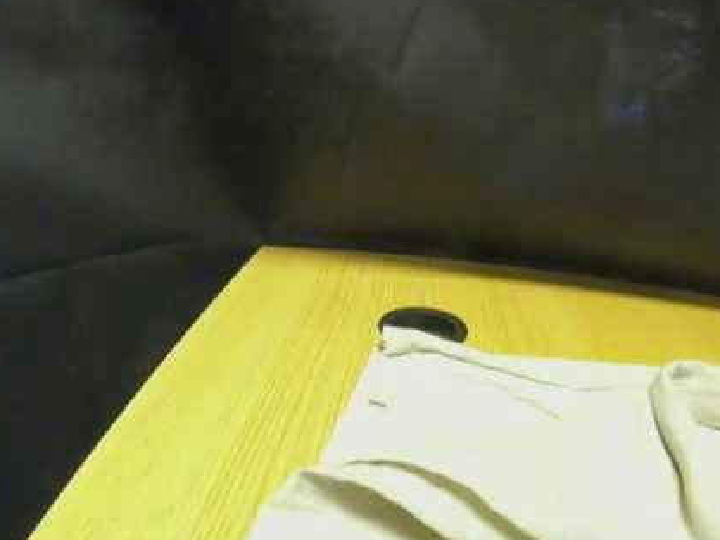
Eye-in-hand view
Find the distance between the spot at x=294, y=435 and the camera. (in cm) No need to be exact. 24 centimetres or so.
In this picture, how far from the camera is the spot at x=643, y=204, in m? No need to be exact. 0.37 metres.
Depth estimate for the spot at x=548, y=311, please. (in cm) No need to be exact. Maybe 37 centimetres.
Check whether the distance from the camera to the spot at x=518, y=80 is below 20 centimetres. nope
